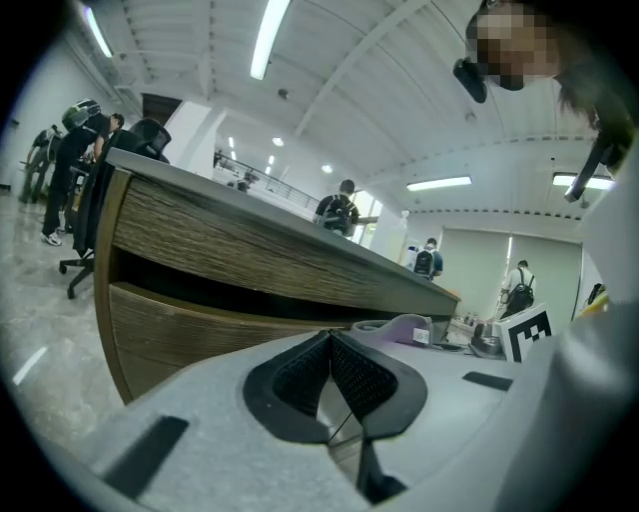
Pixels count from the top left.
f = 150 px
1. Is pixel (415, 130) farther from the camera than pixel (421, 165), or is it the other way around?
A. pixel (421, 165)
B. pixel (415, 130)
A
2. Looking at this photo, what's the depth of pixel (371, 181)?
A. 7.2 ft
B. 10.3 ft
B
3. Compute the depth of pixel (412, 235) in camera coordinates.
A. 28.5 ft
B. 13.0 ft
C. 62.3 ft
D. 5.9 ft
B
4. In three-dimensional space, how far apart are pixel (412, 235) and pixel (328, 135)?
A. 11.0 ft
B. 24.1 ft
C. 2.3 ft
D. 5.0 ft
A
5. is pixel (328, 135) closer than 20 ft to the camera
A. Yes
B. No
A
6. How much depth separates pixel (273, 216) from pixel (355, 312)?
0.2 ft.
7. how far is pixel (355, 312) from pixel (421, 165) in real life
A. 14.1 ft
B. 10.0 ft
B
8. Please compute the straight-line distance between pixel (371, 181) and pixel (415, 130).
A. 22.5 ft
B. 8.3 ft
C. 5.1 ft
D. 13.7 ft
C
